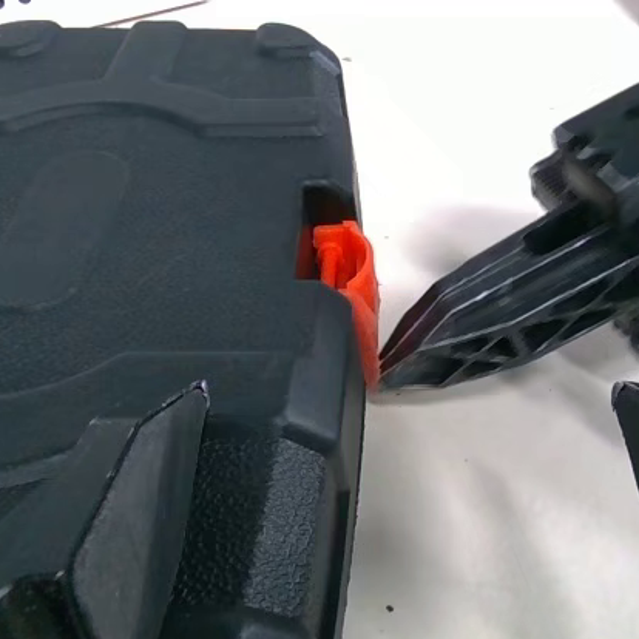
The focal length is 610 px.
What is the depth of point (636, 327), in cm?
17.0
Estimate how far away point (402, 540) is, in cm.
15.7
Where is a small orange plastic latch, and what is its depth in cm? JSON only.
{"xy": [344, 255], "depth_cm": 14.9}
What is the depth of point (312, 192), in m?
0.15
